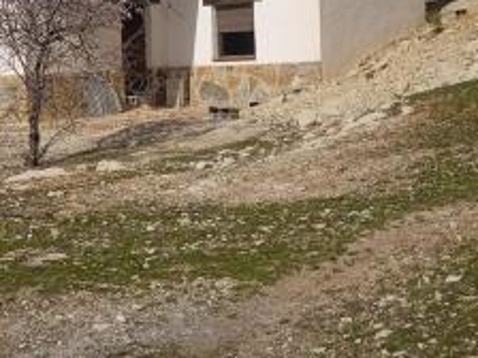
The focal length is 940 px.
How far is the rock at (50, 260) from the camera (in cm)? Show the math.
Endpoints: (26, 264), (67, 254)
Real span ≈ 34.4 cm
Apparent span = sqrt((67 - 26)^2 + (264 - 254)^2) = 42 px
Depth = focal length * real span / apparent span = 940 * 34.4 / 42 = 769.9 cm
